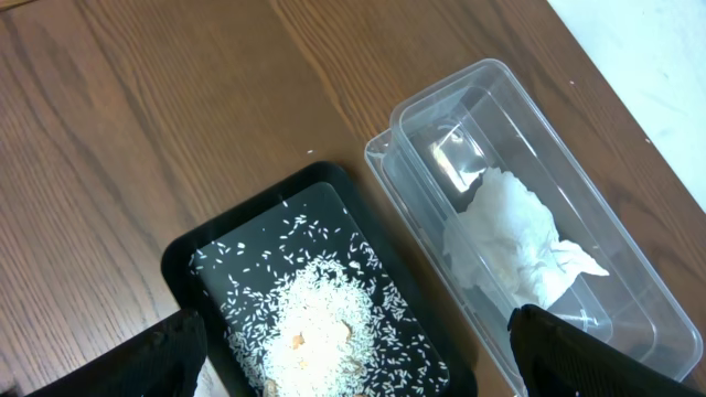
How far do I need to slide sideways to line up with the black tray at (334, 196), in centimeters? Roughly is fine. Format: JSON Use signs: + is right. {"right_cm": -2}
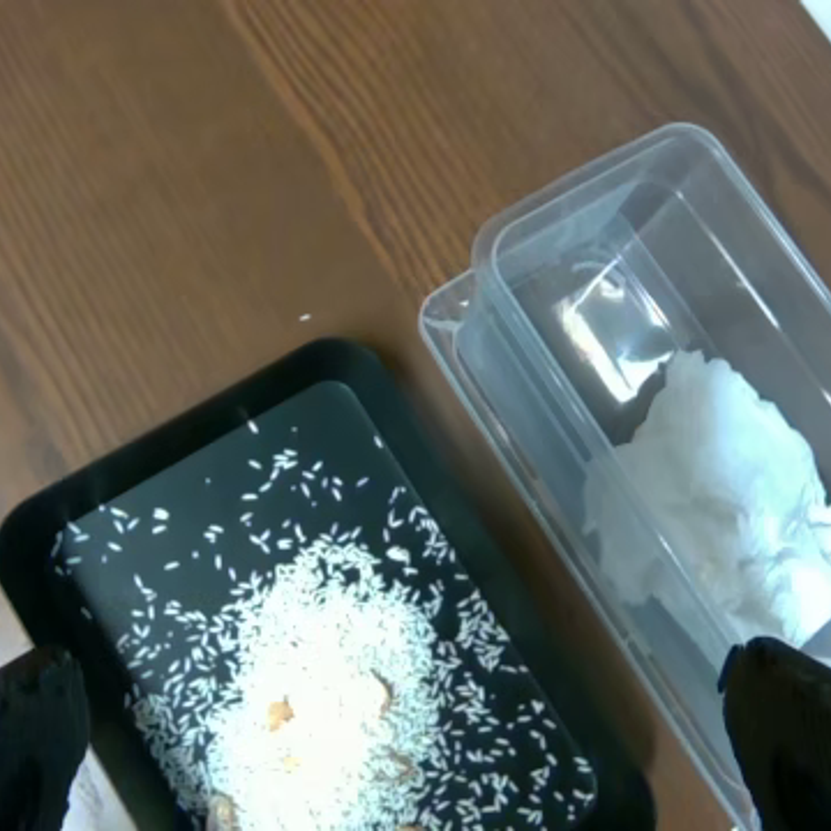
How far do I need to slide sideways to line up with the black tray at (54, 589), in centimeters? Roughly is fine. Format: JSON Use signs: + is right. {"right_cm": -16}
